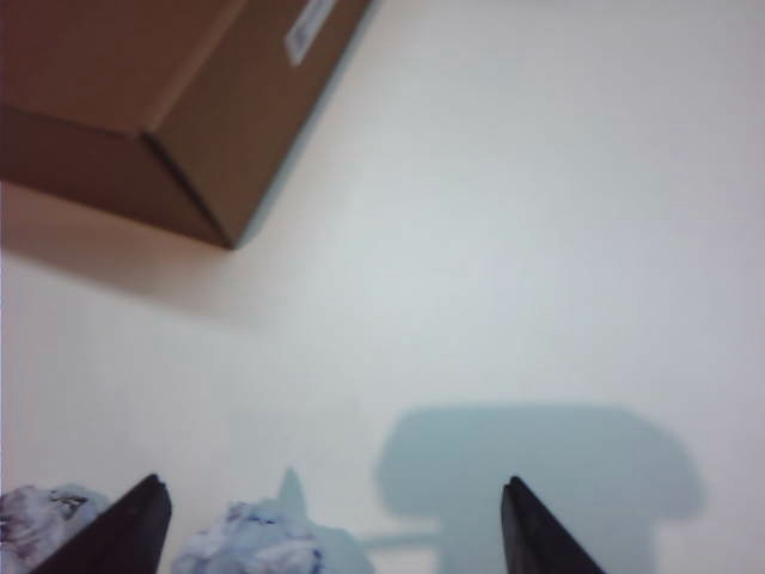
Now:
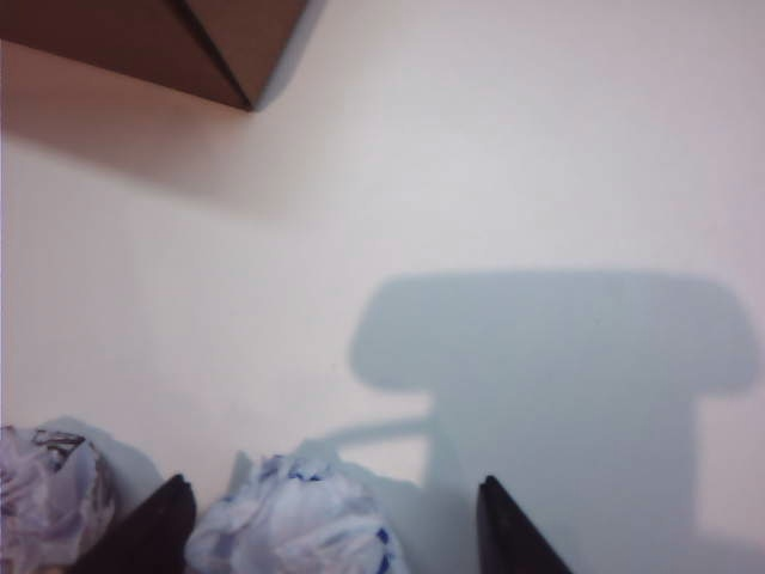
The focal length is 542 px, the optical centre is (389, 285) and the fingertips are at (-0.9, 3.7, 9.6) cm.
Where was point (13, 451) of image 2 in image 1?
[35, 503]
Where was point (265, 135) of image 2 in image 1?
[244, 267]
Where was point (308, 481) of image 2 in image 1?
[265, 524]
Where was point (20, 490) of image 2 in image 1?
[39, 534]
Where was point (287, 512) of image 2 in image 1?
[248, 545]
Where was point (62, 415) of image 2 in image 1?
[68, 482]
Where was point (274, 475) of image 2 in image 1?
[238, 517]
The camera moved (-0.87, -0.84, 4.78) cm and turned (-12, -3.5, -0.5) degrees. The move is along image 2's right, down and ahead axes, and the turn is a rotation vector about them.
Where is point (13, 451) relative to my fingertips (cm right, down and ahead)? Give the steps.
Match in image 1: (35, 503)
Lens distortion: small
With the camera's turn undone = (35, 503) rotated by (12, 3.5, 0.5) degrees = (97, 372)
Shift in x = 97 - 13 = 84 px
Pixels from centre = 97 - 389 = -292 px
Depth = (focal length * move right - pixels from centre * move ahead) / shift = (542 * (-0.87) - (-292) * 4.78) / 84 = (-471.54 - (-1395.76)) / 84 = 924.22 / 84 = 11.0 cm
Right of the camera = (x - centre x) * depth / focal length = (13 - 389) * 11.0 / 542 = -7.6 cm
Down from the camera = (y - centre y) * depth / focal length = (451 - 285) * 11.0 / 542 = 3.4 cm
Offset = (right, down, depth) - fingertips = (-7.6, 3.4, 11.0) - (-0.9, 3.7, 9.6) = (-6.7, -0.3, 1.4) cm
Would the fingertips close on that exact spot? no
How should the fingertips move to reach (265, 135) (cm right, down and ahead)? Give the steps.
Match in image 1: (244, 267)
Lens distortion: small, but the shift is too small to rely on once the turn is undone
Depth ≈ 14.1 cm
Right of the camera = (x - centre x) * depth / focal length = (265 - 389) * 14.1 / 542 = -3.2 cm
Down from the camera = (y - centre y) * depth / focal length = (135 - 285) * 14.1 / 542 = -3.9 cm
Offset = (right, down, depth) - fingertips = (-3.2, -3.9, 14.1) - (-0.9, 3.7, 9.6) = (-2.3, -7.6, 4.5) cm
Would the fingertips close on that exact spot? no
